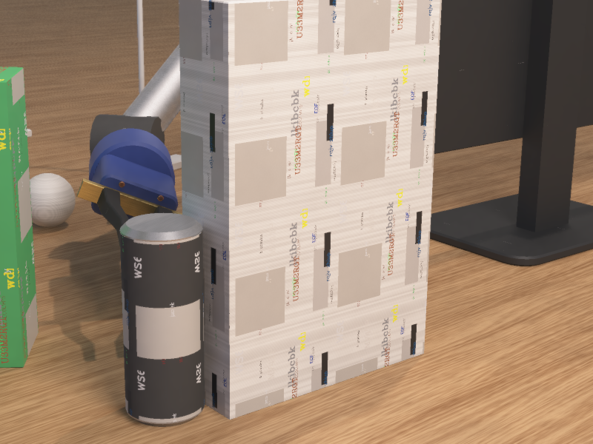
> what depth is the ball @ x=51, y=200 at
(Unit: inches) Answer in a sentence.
Along the camera's viewing axis, the ball @ x=51, y=200 is 44.2 inches out.
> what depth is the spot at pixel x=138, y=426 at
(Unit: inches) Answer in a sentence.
Along the camera's viewing axis, the spot at pixel x=138, y=426 is 28.3 inches out.
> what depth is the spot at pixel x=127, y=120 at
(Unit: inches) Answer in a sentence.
Along the camera's viewing axis, the spot at pixel x=127, y=120 is 40.9 inches out.
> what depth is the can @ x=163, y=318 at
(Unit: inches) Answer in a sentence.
Along the camera's viewing axis, the can @ x=163, y=318 is 27.3 inches out.
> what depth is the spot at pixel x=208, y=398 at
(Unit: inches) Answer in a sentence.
Along the camera's viewing axis, the spot at pixel x=208, y=398 is 29.3 inches out.
